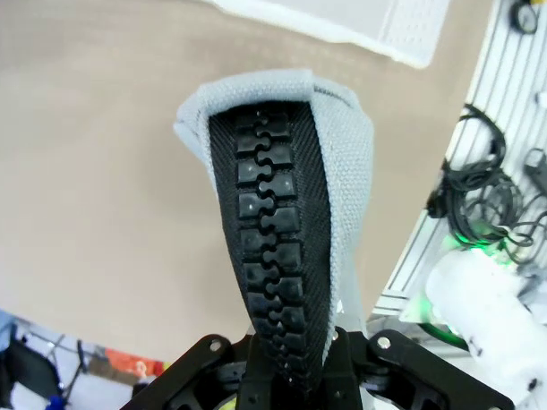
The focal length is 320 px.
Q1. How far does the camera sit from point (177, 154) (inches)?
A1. Roughly 11.3in.

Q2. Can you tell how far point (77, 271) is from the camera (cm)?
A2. I'd estimate 33.4cm.

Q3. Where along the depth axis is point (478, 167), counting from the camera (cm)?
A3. About 44.8cm.

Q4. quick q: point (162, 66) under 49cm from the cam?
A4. Yep

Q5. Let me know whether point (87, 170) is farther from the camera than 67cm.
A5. Nope

